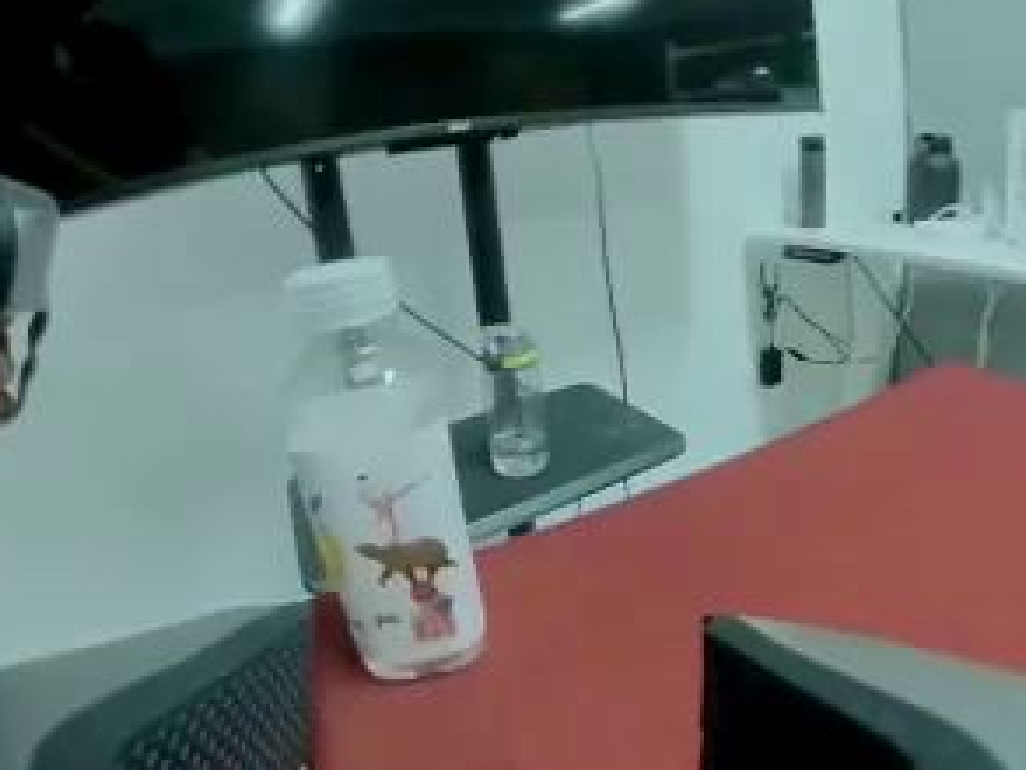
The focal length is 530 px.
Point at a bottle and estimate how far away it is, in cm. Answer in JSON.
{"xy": [369, 446], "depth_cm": 20.0}
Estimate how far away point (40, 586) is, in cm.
85.4
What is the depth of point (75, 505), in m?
0.85
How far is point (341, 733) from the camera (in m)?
0.21
